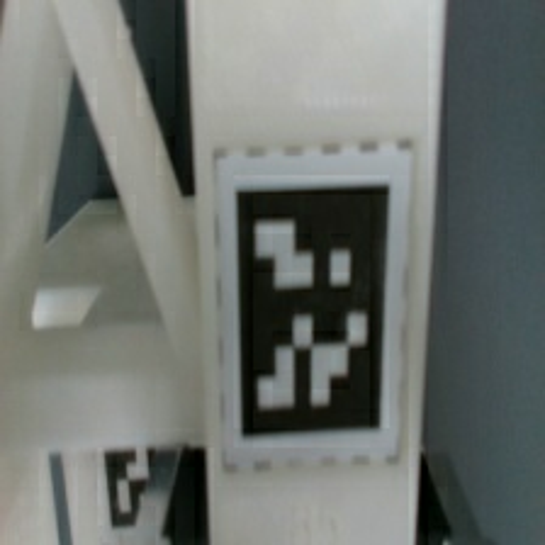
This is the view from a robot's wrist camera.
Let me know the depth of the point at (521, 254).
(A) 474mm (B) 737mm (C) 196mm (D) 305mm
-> C
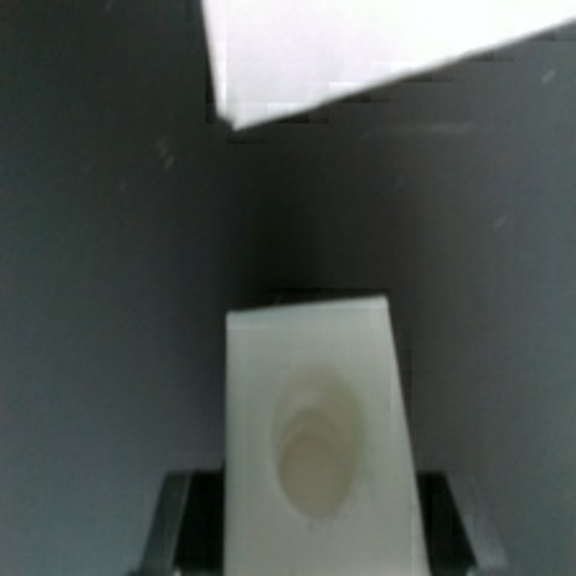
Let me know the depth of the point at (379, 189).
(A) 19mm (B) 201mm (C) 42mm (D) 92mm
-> D
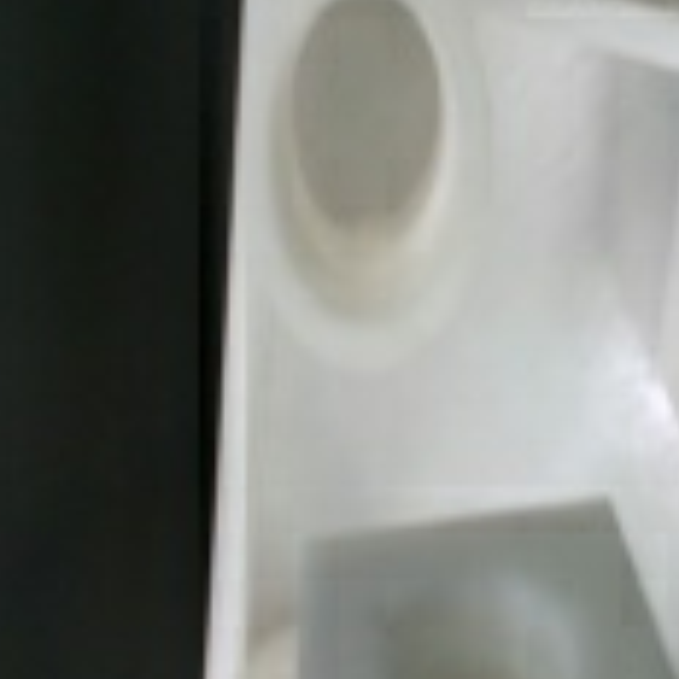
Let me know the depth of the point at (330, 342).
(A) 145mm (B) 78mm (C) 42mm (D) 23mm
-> A
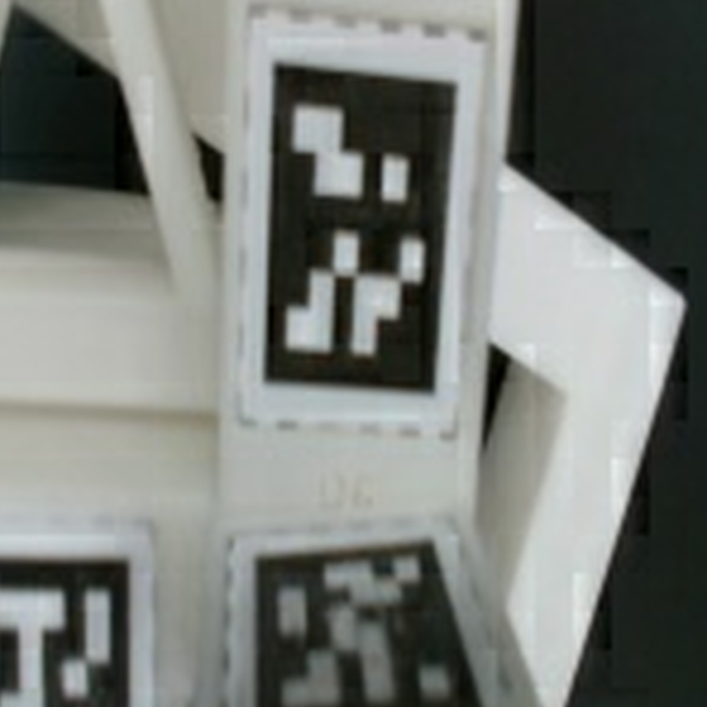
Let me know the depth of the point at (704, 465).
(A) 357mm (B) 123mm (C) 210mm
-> C
